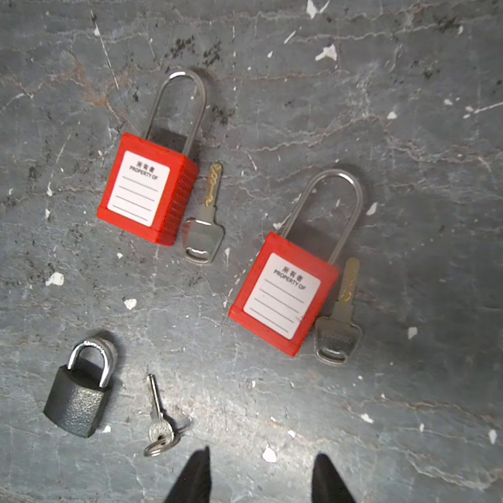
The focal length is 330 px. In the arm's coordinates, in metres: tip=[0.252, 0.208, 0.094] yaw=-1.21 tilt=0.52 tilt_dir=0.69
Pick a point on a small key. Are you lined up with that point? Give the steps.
Small key: pixel (159, 423)
Going straight down, the gripper lands at: (286, 382)
Error right in the picture ~ -0.072 m
Error up in the picture ~ -0.023 m
Picture right, in the arm's axes = (cos(yaw), sin(yaw)) = (cos(-1.21), sin(-1.21)) = (0.353, -0.936)
Picture up, in the arm's axes = (-sin(yaw), cos(yaw)) = (0.936, 0.353)
Move = error right * picture right + error up * picture up = -0.072 * (0.353, -0.936) + (-0.023) * (0.936, 0.353) = (-0.047, 0.059) m
Target = tip + move = (0.252, 0.208) + (-0.047, 0.059) = (0.205, 0.267) m
Distance to move = sqrt((-0.047)**2 + 0.059**2) = 0.075 m
Lined up (within 0.02 m)? 0.075 >= 0.02, so no
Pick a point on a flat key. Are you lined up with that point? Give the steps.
Flat key: pixel (204, 214)
Going straight down, the gripper lands at: (286, 382)
Error right in the picture ~ -0.044 m
Error up in the picture ~ 0.086 m
Picture right, in the arm's axes = (cos(yaw), sin(yaw)) = (cos(-1.21), sin(-1.21)) = (0.353, -0.936)
Picture up, in the arm's axes = (-sin(yaw), cos(yaw)) = (0.936, 0.353)
Move = error right * picture right + error up * picture up = -0.044 * (0.353, -0.936) + 0.086 * (0.936, 0.353) = (0.065, 0.072) m
Target = tip + move = (0.252, 0.208) + (0.065, 0.072) = (0.317, 0.280) m
Distance to move = sqrt(0.065**2 + 0.072**2) = 0.097 m
Lined up (within 0.02 m)? 0.097 >= 0.02, so no
